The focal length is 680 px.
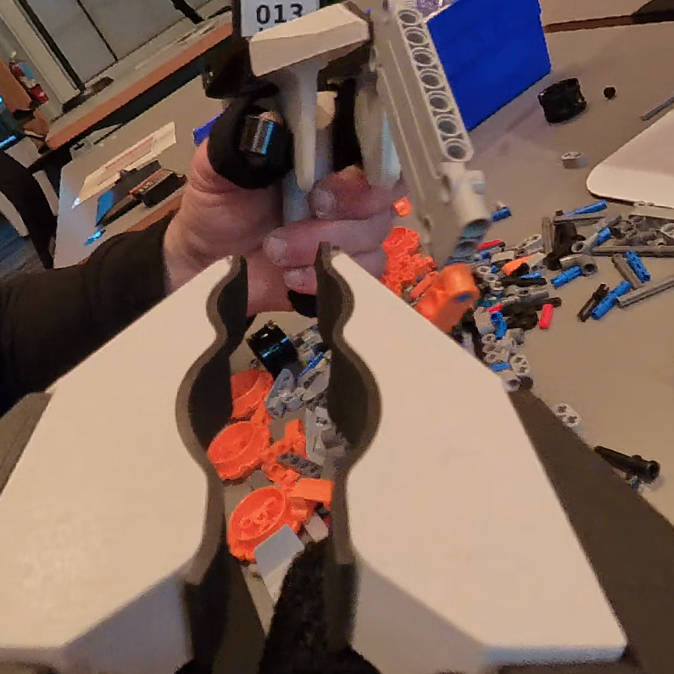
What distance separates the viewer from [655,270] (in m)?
0.344

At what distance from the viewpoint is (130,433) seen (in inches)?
3.34

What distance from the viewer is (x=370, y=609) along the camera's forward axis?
7.2 cm

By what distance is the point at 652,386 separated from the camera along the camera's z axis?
0.288 metres

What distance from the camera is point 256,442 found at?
0.368 metres

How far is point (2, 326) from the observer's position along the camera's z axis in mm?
433
